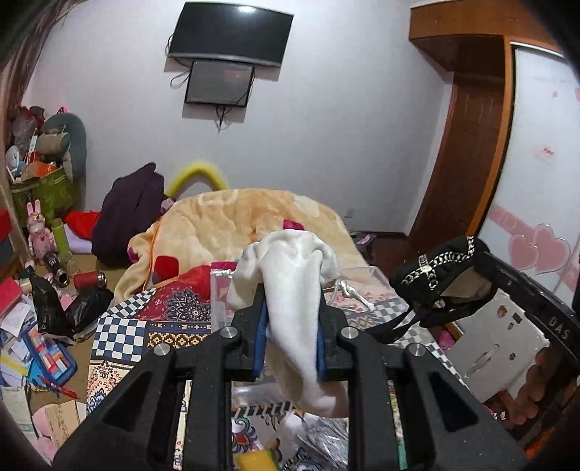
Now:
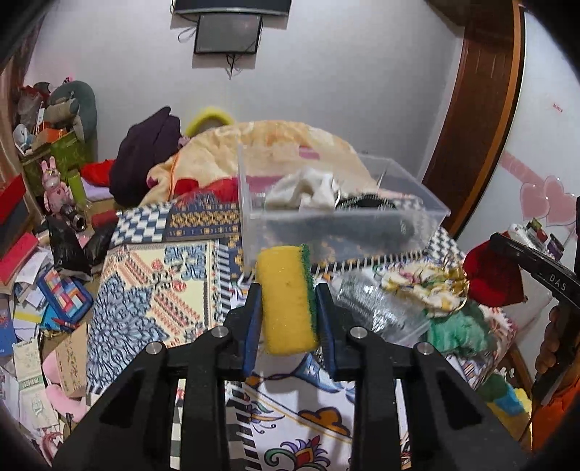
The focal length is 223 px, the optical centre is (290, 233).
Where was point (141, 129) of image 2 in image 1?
[126, 185]
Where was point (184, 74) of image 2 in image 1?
[174, 123]
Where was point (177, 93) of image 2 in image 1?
[165, 143]
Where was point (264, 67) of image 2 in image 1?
[253, 121]
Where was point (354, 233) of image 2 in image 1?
hidden
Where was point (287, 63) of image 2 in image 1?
[277, 117]
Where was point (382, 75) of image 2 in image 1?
[372, 127]
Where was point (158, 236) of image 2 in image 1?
[137, 357]
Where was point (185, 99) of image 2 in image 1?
[174, 149]
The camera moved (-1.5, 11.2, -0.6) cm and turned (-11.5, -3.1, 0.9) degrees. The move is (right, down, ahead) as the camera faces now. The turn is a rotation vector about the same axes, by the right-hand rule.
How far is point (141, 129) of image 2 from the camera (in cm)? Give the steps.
Same point in image 1: (126, 185)
Lens distortion: too large to triangulate
Depth by eye ≈ 68.1 cm
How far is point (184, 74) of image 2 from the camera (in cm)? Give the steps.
Same point in image 1: (174, 123)
Lens distortion: too large to triangulate
Depth by eye ≈ 104.8 cm
